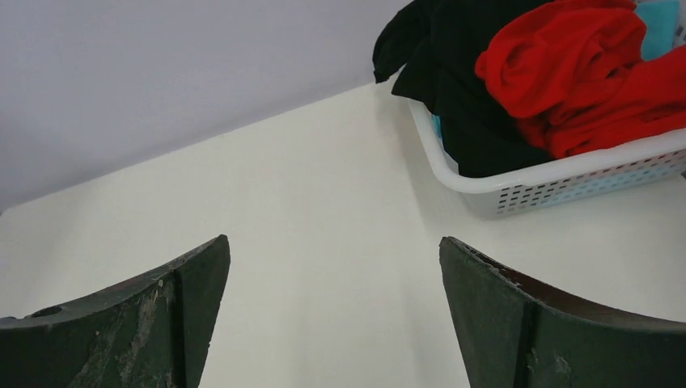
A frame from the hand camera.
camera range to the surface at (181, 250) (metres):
0.490
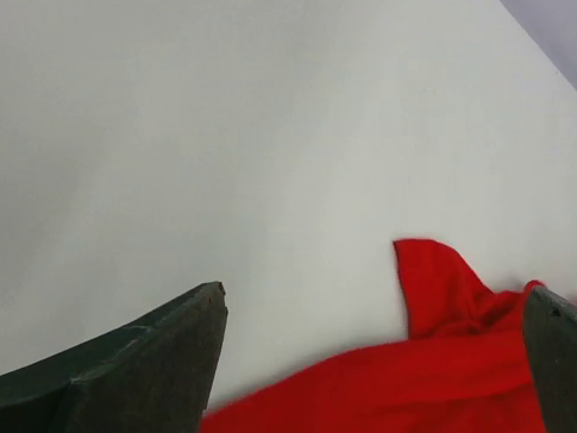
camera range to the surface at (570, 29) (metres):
0.589
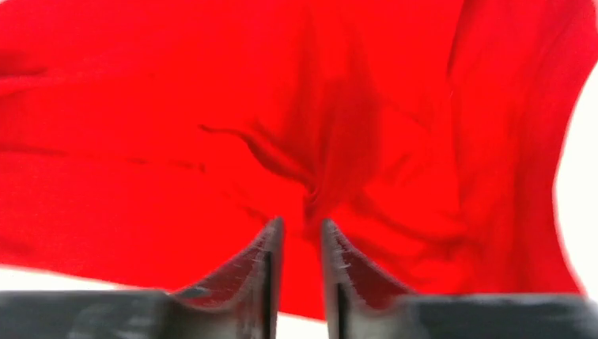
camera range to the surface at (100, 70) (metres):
0.285
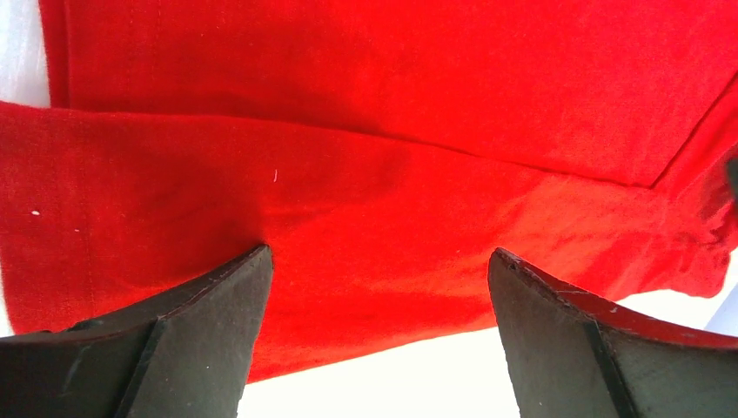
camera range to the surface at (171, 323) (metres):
0.080
